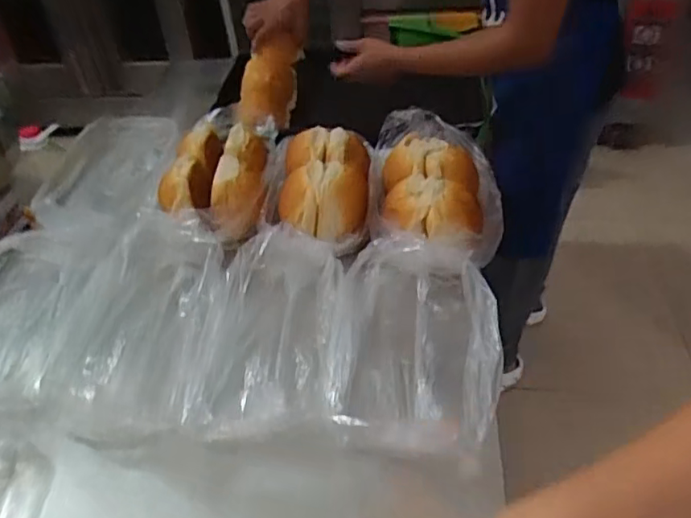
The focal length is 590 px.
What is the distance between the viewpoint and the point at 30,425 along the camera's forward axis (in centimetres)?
76.1

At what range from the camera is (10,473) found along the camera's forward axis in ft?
2.387

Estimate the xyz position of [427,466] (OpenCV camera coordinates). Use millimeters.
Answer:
(95, 240, 680)

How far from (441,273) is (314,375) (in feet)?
0.788

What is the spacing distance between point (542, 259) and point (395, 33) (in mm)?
1015

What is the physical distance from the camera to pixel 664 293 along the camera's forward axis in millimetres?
1862

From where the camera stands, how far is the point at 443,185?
0.901 m

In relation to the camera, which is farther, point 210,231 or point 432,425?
point 210,231

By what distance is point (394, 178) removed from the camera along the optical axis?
983 mm

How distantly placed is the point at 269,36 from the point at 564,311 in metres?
1.233

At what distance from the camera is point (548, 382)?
69.06 inches

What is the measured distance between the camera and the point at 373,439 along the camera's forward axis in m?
0.639

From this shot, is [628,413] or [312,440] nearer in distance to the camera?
[312,440]

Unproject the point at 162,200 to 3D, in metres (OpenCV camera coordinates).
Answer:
(-0.320, -0.102, 1.027)

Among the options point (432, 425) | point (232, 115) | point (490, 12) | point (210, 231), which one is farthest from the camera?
point (232, 115)

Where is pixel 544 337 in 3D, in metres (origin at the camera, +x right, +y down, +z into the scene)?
(0.625, 0.246, 1.843)

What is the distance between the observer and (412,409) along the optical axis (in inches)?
28.91

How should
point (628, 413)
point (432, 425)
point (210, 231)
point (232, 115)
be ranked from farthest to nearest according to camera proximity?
point (628, 413)
point (232, 115)
point (210, 231)
point (432, 425)

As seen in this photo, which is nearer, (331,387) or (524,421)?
(331,387)

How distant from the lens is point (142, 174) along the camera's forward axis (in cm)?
120.8

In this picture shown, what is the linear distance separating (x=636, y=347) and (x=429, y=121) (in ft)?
3.788

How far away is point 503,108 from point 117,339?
0.970m

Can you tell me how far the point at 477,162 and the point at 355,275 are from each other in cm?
30.4
